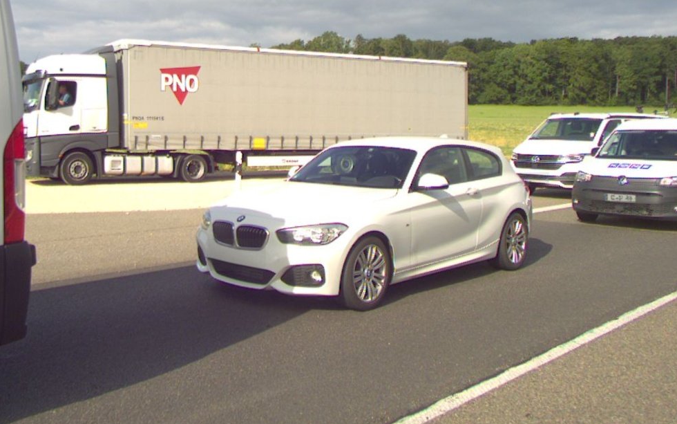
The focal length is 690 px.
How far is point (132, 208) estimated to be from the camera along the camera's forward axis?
12.9m

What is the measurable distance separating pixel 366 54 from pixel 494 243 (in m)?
17.2

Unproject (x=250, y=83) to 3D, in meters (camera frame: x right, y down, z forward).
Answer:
(-2.75, -3.88, 21.33)

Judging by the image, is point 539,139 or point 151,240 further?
point 539,139

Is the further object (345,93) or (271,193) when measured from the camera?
(345,93)

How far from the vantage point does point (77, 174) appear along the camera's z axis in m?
18.3

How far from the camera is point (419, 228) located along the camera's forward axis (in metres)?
6.54

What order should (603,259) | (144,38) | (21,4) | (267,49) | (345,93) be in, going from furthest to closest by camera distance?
1. (345,93)
2. (267,49)
3. (144,38)
4. (603,259)
5. (21,4)

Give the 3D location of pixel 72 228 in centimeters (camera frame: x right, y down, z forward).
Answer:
(-395, 28, 984)

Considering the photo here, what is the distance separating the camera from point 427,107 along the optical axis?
84.6 ft

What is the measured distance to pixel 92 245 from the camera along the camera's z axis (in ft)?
27.6

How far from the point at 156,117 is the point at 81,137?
234 centimetres

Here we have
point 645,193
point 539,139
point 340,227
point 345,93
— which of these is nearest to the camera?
point 340,227

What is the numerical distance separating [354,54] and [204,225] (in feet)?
59.2

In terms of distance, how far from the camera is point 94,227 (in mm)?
9930

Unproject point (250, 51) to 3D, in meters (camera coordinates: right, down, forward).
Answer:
(-2.73, -4.85, 21.22)

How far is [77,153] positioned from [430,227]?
1416 cm

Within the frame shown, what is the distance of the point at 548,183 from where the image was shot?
17.5m

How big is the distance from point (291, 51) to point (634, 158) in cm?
1205

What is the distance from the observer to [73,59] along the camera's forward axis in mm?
17943

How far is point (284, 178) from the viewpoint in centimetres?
722

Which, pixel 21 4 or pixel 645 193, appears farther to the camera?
pixel 645 193

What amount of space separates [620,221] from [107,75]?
13108 millimetres
